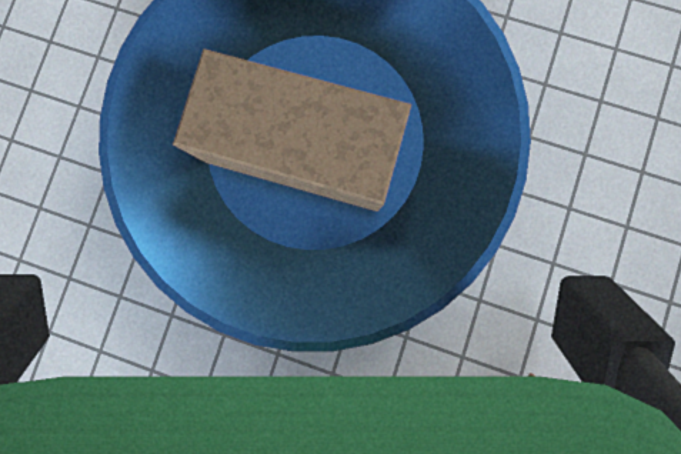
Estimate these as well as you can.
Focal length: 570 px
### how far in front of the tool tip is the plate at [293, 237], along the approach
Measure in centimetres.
About 9.2 cm.

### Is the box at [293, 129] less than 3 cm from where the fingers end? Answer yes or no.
No.

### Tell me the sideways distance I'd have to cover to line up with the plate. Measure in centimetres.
0.4 cm left.

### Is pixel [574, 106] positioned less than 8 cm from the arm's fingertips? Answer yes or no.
No.

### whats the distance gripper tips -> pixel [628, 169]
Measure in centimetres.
About 15.0 cm.

